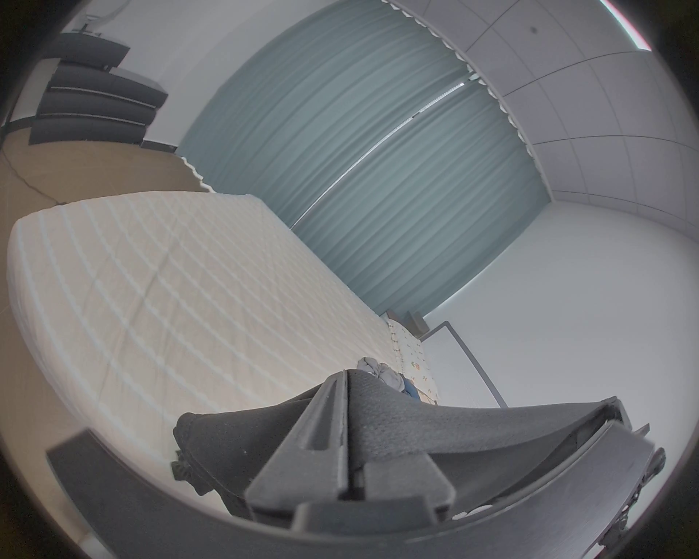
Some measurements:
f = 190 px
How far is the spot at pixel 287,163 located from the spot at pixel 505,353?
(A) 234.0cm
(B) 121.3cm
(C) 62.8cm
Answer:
A
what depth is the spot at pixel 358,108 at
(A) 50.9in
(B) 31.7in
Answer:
A
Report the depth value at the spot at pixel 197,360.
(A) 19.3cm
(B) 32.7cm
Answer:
B
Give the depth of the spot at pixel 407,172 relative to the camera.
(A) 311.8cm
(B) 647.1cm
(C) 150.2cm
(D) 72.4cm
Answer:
C
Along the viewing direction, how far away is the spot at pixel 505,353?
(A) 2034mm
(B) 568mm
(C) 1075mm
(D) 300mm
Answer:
C
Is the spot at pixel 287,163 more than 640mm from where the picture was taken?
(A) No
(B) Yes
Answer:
B
